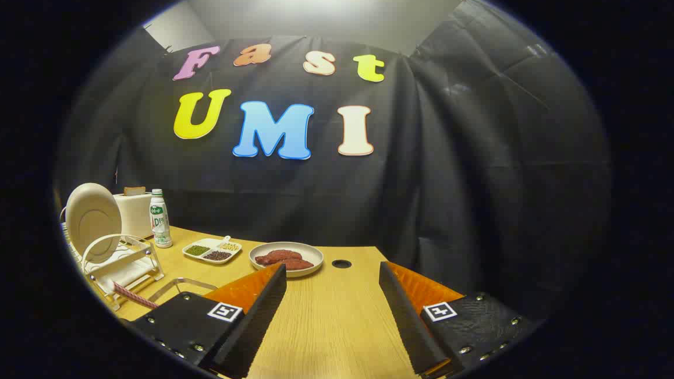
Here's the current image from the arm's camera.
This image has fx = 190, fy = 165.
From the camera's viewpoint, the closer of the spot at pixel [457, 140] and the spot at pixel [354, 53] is the spot at pixel [457, 140].
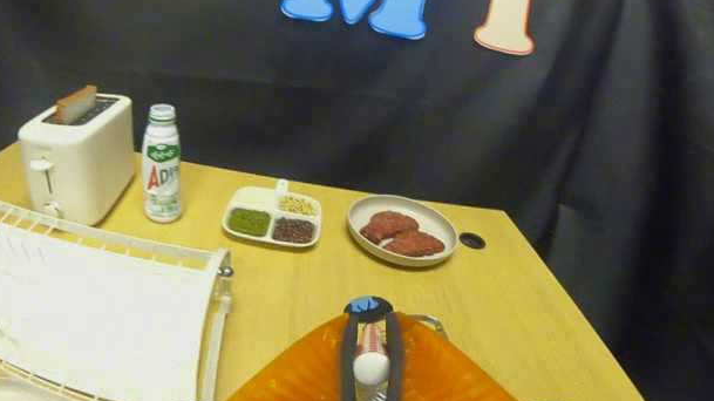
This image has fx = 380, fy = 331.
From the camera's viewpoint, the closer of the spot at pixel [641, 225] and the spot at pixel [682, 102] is the spot at pixel [682, 102].
